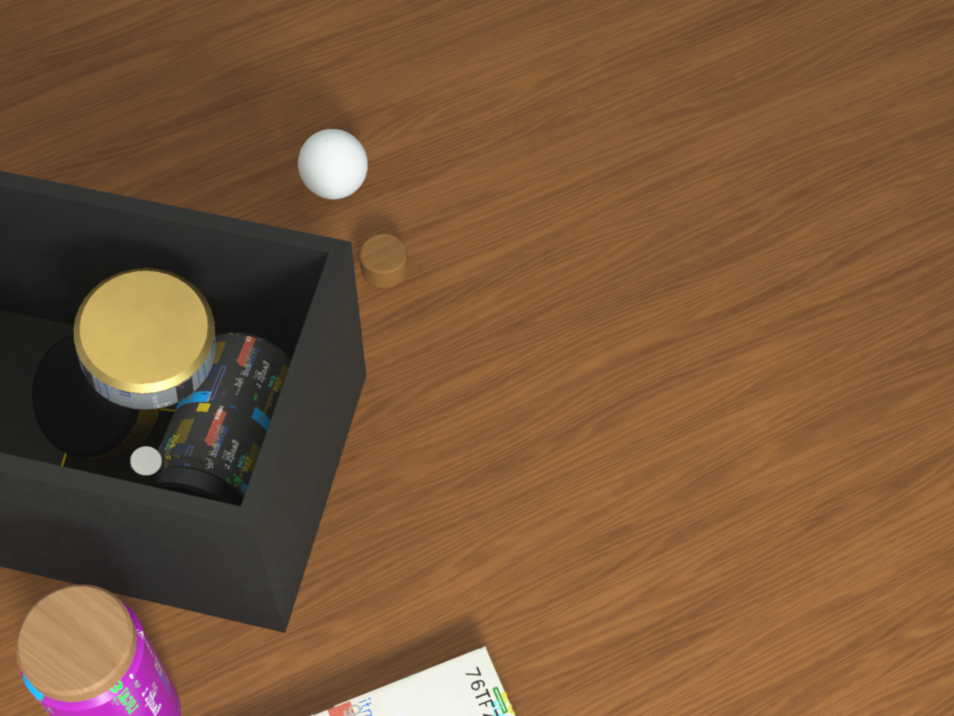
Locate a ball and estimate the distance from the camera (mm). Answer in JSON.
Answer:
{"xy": [332, 164], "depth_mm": 1103}

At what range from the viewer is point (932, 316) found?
3.599ft

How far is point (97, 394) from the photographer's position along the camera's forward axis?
3.222 ft

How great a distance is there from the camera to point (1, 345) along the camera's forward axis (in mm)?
1073

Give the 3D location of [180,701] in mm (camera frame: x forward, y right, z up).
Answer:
(945, -190, -220)

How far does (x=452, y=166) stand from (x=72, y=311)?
31.3 cm

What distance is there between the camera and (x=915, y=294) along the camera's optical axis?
1107mm

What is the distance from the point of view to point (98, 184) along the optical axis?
1151mm

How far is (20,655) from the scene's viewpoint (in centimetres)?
80.2

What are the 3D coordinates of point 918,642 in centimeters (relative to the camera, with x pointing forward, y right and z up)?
(97.0, 29.1, -18.7)

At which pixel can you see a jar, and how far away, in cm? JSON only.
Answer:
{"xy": [91, 657], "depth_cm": 80.2}

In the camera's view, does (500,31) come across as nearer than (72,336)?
No

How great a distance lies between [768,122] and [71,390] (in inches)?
23.05

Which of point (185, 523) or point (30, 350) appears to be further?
point (30, 350)

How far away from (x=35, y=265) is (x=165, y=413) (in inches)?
5.34

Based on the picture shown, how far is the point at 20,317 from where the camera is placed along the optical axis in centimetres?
108.6

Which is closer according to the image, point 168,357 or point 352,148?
point 168,357

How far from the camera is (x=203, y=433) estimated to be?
90.2 cm

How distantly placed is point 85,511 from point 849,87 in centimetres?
70.9
